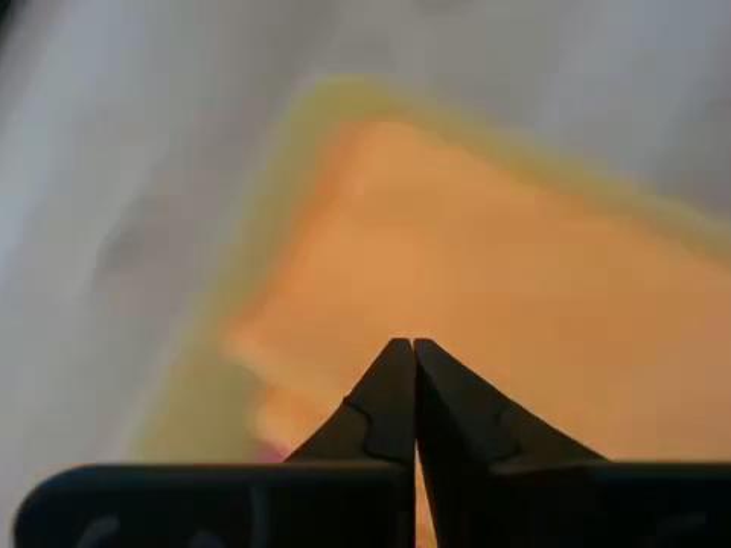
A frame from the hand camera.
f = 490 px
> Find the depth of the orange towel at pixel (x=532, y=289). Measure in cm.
Somewhere near 18.2 cm.
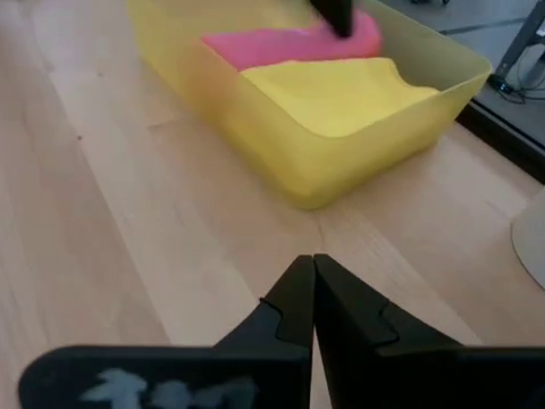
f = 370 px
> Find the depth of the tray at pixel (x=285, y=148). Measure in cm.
Somewhere near 21.5 cm.
